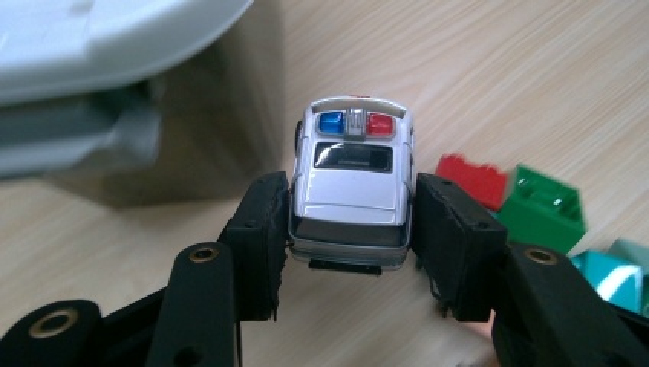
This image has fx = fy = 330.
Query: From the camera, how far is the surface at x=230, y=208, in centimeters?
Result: 19.9 cm
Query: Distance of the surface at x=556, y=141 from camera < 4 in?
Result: No
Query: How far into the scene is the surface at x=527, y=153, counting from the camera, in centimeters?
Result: 19.1 cm
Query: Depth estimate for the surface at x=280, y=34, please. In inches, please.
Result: 10.4 in
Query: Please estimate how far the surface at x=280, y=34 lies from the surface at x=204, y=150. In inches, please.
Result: 6.3 in
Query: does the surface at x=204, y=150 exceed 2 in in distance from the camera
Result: Yes
